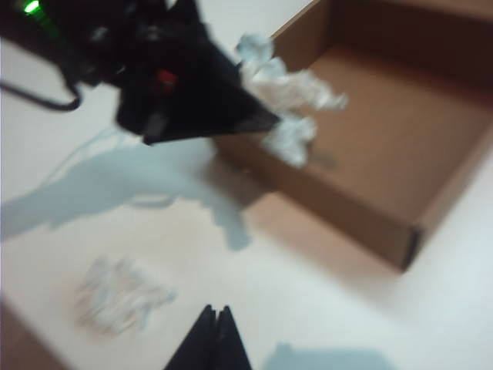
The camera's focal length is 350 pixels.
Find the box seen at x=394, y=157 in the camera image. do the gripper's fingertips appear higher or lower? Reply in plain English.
The gripper's fingertips are lower in the camera image.
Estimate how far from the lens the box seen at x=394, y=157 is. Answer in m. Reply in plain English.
0.288 m from the camera.
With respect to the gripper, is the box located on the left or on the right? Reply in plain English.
I'm going with right.
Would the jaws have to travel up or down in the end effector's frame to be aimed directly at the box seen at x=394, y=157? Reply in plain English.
It's down.
